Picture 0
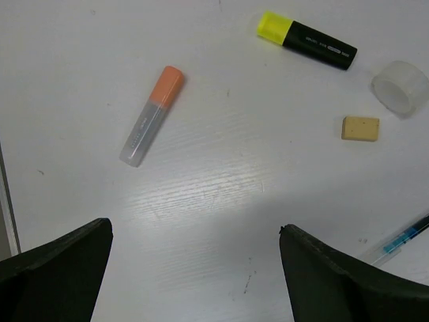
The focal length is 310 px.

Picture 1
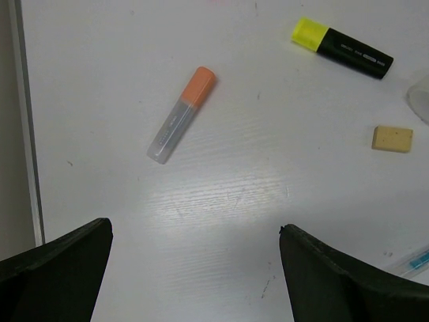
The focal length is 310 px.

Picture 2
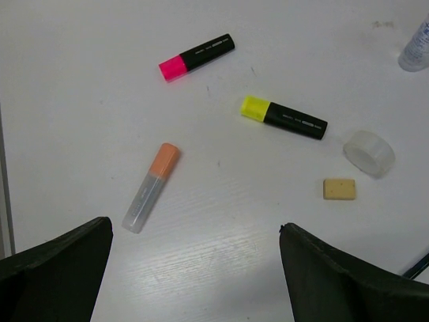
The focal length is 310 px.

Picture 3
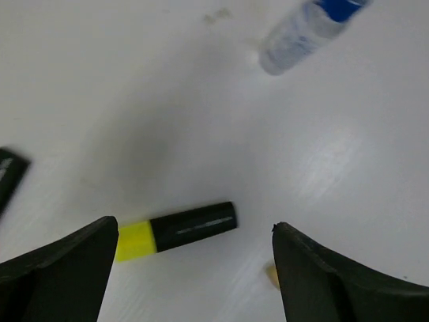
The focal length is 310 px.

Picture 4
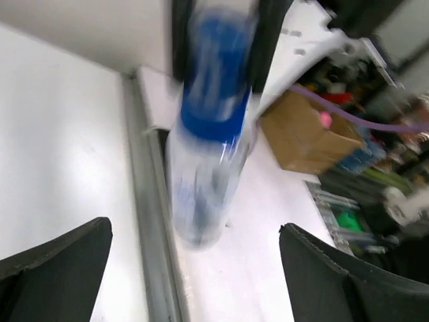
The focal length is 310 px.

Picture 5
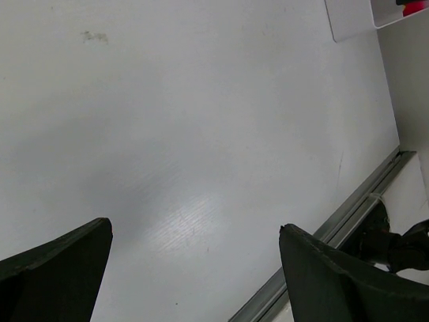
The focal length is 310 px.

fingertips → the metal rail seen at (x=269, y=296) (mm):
373
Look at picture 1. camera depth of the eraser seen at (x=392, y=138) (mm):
304
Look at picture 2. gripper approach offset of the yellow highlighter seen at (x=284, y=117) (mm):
225
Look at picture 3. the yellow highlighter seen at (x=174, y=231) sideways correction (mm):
19 to the left
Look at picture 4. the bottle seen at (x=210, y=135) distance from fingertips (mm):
55
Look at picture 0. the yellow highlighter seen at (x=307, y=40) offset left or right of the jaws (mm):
108 to the right
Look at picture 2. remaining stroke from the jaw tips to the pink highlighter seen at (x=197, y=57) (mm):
318
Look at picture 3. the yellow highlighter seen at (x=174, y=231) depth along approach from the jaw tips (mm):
51
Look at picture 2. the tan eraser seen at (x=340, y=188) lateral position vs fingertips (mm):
155 to the right
